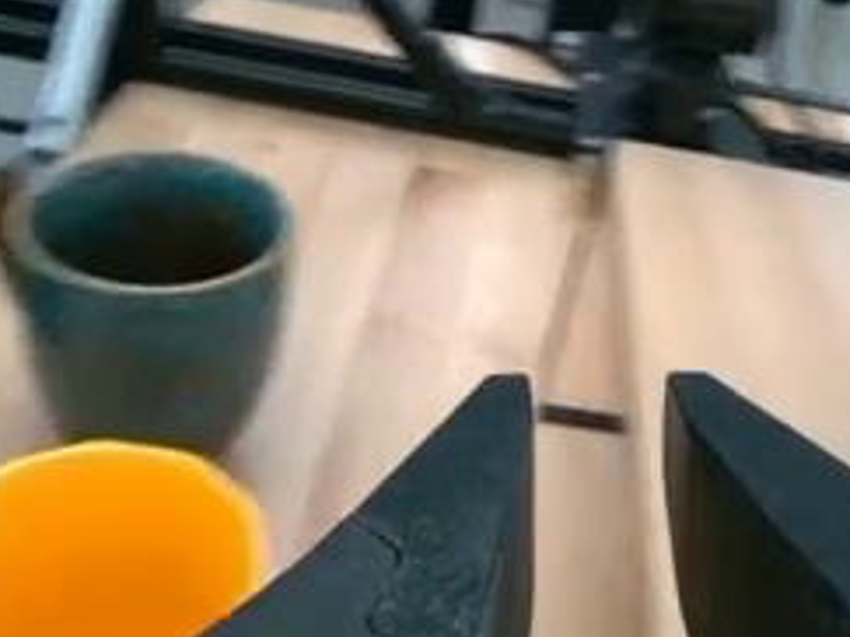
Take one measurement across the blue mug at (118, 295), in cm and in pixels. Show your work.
Actual span ≈ 9.6 cm
Edge pixels: (7, 284), (282, 313)
Apparent span = √((282 - 7)² + (313 - 284)²) = 277 px
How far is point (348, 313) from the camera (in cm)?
58.3
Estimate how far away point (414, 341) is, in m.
0.57
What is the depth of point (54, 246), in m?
0.43
